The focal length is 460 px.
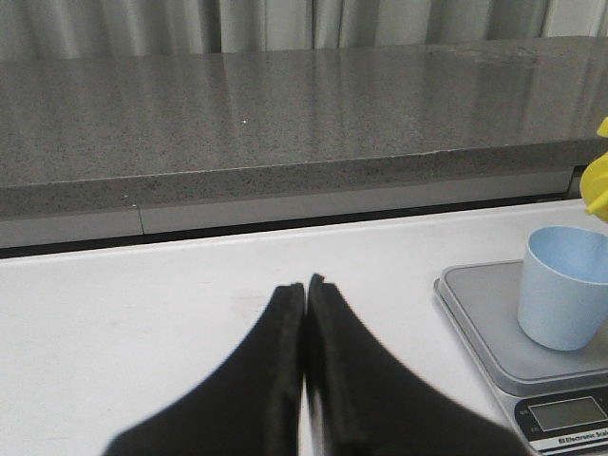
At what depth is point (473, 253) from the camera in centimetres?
57.1

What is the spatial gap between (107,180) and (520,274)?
18.13 inches

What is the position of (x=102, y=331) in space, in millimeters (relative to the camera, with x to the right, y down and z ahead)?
(-200, 123, 464)

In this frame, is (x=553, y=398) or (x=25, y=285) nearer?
(x=553, y=398)

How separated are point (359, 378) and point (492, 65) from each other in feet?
3.423

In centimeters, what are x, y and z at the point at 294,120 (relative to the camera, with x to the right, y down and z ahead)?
(-1.6, -13.1, 70.6)

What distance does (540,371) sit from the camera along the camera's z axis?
0.374m

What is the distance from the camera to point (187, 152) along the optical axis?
0.602 metres

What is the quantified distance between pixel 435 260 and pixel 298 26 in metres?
0.728

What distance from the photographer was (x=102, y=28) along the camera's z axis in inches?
41.51

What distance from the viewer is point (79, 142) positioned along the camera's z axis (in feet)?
2.076

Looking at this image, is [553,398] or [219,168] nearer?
[553,398]

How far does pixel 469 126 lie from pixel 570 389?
395mm

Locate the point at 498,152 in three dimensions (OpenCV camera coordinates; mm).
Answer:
(254, -71, 615)

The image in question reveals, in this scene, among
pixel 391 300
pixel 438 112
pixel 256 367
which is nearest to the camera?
pixel 256 367

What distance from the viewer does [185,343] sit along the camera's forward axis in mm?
449

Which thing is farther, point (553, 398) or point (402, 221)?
point (402, 221)

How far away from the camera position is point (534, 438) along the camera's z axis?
34.2cm

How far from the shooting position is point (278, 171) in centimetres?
57.2

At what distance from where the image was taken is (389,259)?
55.9 centimetres

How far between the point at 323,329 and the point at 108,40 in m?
1.144

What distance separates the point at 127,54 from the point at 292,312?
3.655 ft

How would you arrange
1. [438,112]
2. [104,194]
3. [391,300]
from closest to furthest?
[391,300], [104,194], [438,112]
